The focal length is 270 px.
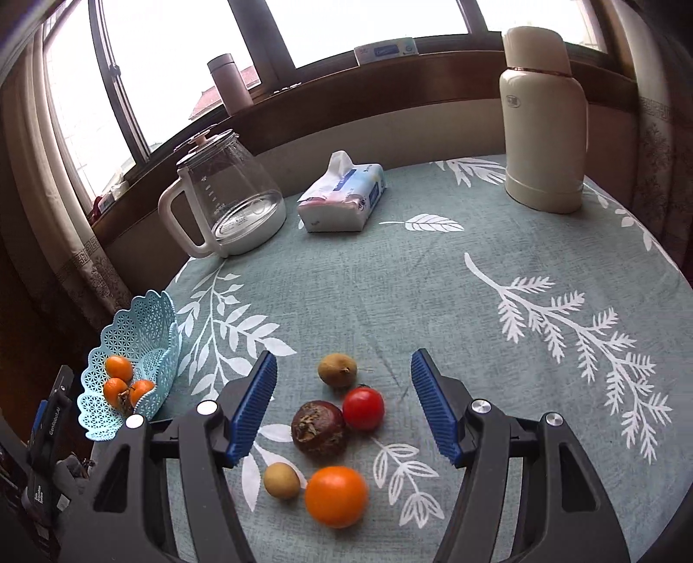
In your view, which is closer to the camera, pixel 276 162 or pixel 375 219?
pixel 375 219

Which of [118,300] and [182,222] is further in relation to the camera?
[118,300]

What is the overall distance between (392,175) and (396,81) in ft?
0.71

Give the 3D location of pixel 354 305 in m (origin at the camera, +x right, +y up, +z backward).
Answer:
(0.010, -0.018, -0.255)

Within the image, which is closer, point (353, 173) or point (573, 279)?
point (573, 279)

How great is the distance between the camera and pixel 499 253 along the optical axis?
9.35 inches

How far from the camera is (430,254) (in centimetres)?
26.7

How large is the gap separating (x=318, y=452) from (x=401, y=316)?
0.13 m

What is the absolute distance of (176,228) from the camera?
341 millimetres

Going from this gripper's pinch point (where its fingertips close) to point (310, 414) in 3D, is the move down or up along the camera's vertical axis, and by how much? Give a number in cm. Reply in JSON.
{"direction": "down", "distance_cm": 5.2}

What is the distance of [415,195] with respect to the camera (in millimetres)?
379

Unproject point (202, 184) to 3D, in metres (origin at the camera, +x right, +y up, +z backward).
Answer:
(-0.219, 0.157, -0.350)

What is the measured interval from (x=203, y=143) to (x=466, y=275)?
407 mm

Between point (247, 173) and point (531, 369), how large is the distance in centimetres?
43.2

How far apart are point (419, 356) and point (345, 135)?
52.6cm

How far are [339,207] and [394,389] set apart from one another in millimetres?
236

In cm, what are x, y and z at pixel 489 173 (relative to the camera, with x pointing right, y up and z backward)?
(23.9, 18.6, -36.5)

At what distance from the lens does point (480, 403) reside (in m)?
0.07

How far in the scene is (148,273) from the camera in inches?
31.07

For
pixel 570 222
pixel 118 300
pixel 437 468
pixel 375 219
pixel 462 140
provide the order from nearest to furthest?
pixel 437 468
pixel 570 222
pixel 375 219
pixel 462 140
pixel 118 300

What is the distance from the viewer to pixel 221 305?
32.1 centimetres

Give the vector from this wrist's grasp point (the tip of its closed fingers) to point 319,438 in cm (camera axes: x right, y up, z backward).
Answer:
(-1.7, -6.2, -2.4)

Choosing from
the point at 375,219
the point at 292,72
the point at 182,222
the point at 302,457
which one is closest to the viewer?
the point at 302,457

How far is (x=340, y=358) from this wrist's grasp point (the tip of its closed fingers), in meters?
0.07

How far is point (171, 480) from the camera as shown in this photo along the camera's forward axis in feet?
0.52

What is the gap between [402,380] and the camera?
188 millimetres

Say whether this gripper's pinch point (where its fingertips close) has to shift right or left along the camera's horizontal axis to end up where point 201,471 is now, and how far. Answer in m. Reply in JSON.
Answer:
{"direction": "left", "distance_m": 0.037}
